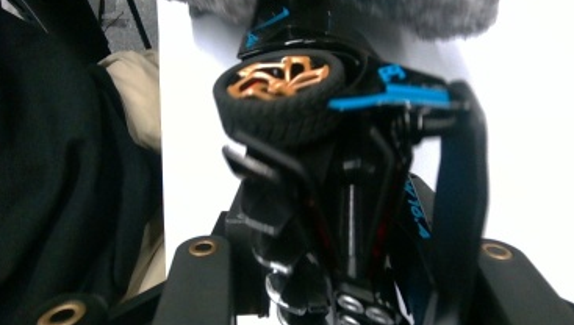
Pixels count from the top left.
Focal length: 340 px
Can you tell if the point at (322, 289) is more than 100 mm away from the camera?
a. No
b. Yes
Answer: a
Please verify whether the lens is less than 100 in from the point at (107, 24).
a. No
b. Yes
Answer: b
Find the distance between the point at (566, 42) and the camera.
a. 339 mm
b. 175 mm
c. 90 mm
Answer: b
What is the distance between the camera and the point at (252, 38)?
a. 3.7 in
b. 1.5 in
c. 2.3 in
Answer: a
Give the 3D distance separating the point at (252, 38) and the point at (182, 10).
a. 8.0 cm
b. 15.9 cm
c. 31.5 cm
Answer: b
